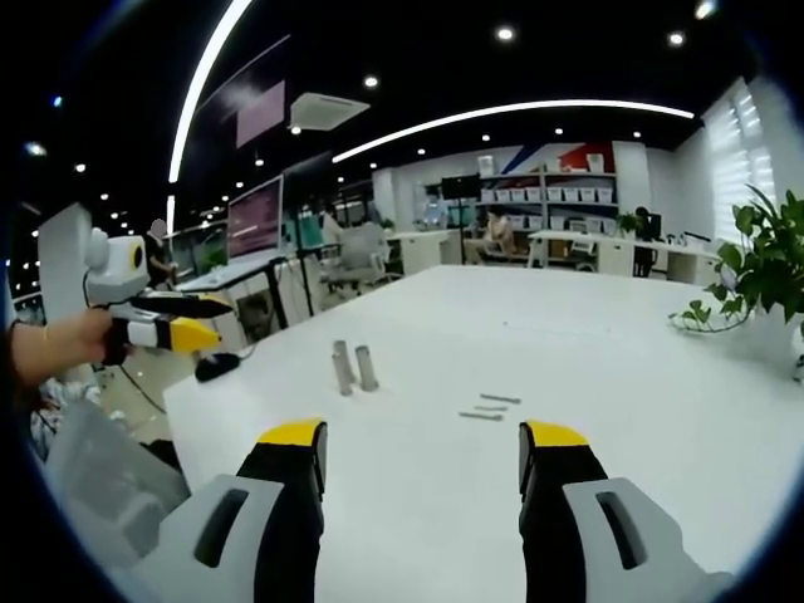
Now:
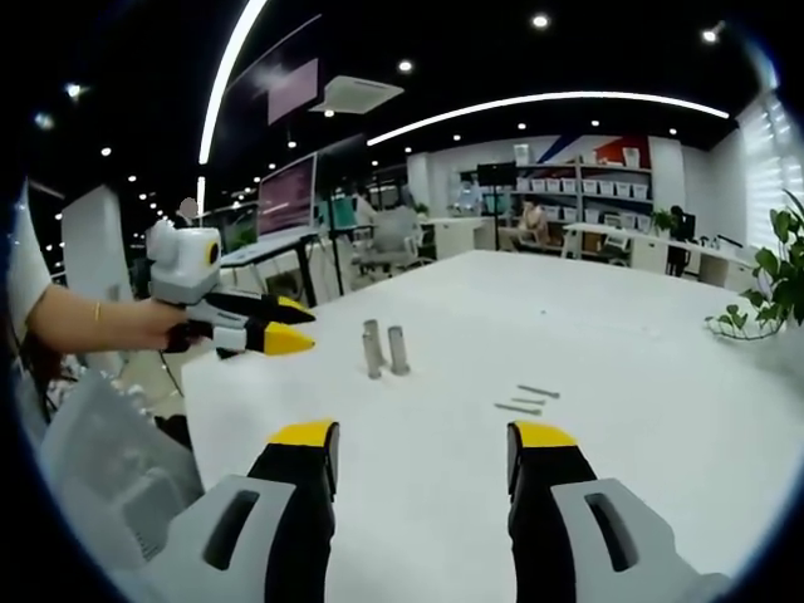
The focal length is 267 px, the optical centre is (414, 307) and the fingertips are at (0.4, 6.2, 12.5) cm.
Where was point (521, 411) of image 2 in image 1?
[483, 418]
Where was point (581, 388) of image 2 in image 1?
[543, 393]
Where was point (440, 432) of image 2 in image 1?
[410, 442]
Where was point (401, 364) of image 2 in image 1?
[370, 381]
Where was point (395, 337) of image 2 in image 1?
[362, 356]
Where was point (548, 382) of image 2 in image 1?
[510, 389]
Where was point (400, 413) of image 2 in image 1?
[371, 427]
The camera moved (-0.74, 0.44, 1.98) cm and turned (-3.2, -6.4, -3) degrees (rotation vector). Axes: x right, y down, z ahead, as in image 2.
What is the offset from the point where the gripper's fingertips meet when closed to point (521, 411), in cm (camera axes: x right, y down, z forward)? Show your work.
Match in image 1: (483, 418)
Lens distortion: too large to triangulate
Estimated depth ~ 25.6 cm
Right of the camera ~ 11.5 cm
Down from the camera ~ 11.3 cm
Offset = (right, down, depth) - fingertips = (11.5, 11.3, 25.6) - (0.4, 6.2, 12.5) = (11.1, 5.1, 13.1) cm
Is that point where the fingertips would close? no
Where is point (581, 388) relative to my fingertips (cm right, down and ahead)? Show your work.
Match in image 1: (543, 393)
Lens distortion: too large to triangulate
Estimated depth ~ 27.0 cm
Right of the camera ~ 20.5 cm
Down from the camera ~ 10.0 cm
Offset = (right, down, depth) - fingertips = (20.5, 10.0, 27.0) - (0.4, 6.2, 12.5) = (20.1, 3.8, 14.5) cm
Is that point where the fingertips would close? no
